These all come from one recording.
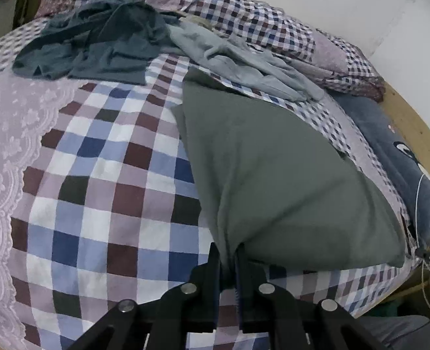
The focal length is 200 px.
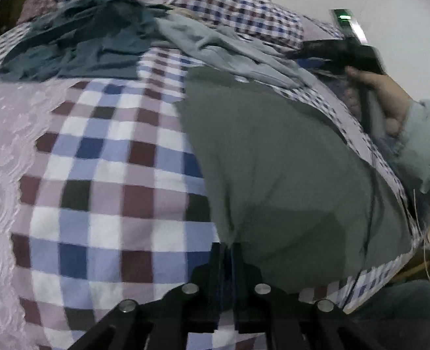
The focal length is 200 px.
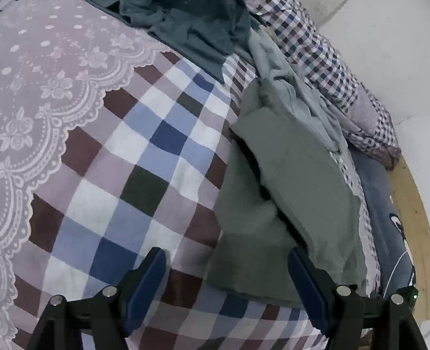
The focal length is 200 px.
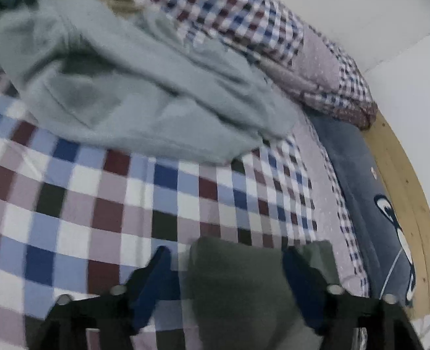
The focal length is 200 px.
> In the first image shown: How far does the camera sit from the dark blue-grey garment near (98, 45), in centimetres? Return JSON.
{"value_cm": 28}
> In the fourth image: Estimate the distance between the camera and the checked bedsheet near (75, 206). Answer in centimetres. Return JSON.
{"value_cm": 15}
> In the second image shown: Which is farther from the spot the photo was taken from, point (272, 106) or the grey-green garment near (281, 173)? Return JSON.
{"value": "point (272, 106)"}
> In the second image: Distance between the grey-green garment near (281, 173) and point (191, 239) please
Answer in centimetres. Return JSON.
{"value_cm": 12}
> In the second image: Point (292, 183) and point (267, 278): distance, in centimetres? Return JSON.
{"value_cm": 10}
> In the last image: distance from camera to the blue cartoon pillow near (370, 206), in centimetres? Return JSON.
{"value_cm": 59}
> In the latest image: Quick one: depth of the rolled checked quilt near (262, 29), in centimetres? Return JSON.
{"value_cm": 47}
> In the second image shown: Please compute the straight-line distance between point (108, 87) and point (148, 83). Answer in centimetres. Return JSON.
{"value_cm": 6}
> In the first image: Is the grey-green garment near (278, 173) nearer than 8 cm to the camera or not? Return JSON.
{"value": false}
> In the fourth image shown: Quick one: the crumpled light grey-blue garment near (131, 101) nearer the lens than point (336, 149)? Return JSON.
{"value": true}
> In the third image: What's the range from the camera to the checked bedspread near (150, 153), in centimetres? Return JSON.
{"value_cm": 13}
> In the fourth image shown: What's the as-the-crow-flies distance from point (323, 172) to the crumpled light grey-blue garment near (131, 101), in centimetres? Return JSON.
{"value_cm": 64}
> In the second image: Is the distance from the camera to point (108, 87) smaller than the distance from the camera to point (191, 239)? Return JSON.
{"value": false}
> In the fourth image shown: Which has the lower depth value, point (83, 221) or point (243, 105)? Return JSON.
{"value": "point (83, 221)"}
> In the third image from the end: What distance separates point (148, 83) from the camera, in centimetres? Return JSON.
{"value_cm": 24}
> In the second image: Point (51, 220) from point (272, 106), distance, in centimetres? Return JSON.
{"value_cm": 29}
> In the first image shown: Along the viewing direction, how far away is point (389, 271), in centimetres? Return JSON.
{"value_cm": 28}
